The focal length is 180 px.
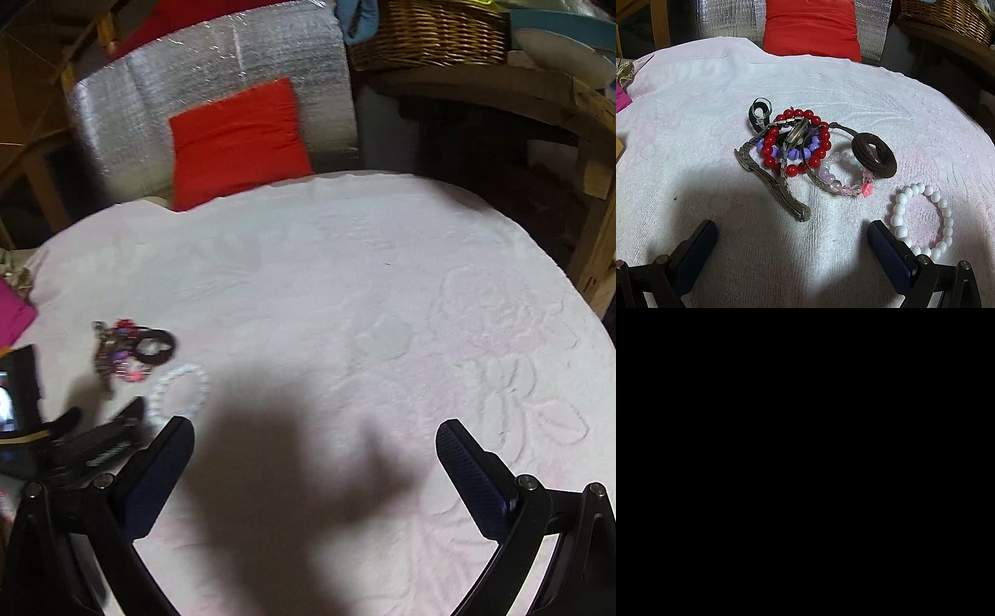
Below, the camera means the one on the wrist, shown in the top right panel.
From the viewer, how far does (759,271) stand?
0.081 metres

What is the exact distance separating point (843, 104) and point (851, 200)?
0.142 meters

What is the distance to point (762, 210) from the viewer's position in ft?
0.360

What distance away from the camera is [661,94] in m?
0.271

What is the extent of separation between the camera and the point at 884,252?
0.078 metres

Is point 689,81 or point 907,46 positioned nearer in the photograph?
point 689,81

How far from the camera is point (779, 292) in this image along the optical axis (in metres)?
0.073

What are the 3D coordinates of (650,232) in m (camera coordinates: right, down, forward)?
(-0.114, 0.055, 0.083)

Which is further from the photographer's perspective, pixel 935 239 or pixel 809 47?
pixel 809 47

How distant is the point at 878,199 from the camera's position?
12.2 centimetres

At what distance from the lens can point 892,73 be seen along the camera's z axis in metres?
0.427

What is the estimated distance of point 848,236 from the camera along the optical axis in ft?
0.328

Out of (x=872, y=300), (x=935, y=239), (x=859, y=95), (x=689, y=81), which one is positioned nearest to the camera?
(x=872, y=300)

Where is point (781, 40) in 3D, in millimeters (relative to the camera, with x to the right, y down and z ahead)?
(-83, -434, 571)

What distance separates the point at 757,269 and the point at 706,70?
42.9 centimetres

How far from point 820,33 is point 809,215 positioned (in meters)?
0.703

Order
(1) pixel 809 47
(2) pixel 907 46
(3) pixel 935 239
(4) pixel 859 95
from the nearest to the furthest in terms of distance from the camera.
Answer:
(3) pixel 935 239 → (4) pixel 859 95 → (1) pixel 809 47 → (2) pixel 907 46

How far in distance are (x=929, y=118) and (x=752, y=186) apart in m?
0.296

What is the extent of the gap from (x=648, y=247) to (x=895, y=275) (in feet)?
0.514

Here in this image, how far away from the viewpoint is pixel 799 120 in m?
0.146

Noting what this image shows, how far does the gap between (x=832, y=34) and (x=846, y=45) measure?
0.228 feet

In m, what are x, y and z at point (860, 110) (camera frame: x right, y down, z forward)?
(0.071, -0.056, 0.214)

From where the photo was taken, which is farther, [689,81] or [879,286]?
[689,81]
